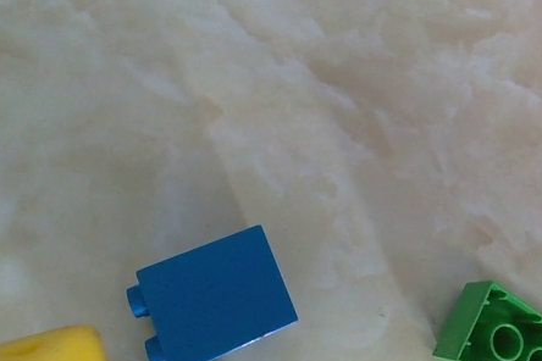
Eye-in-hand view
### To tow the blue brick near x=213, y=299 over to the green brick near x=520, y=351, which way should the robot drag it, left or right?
right

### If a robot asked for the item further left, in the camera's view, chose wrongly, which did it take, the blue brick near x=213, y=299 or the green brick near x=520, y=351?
the green brick

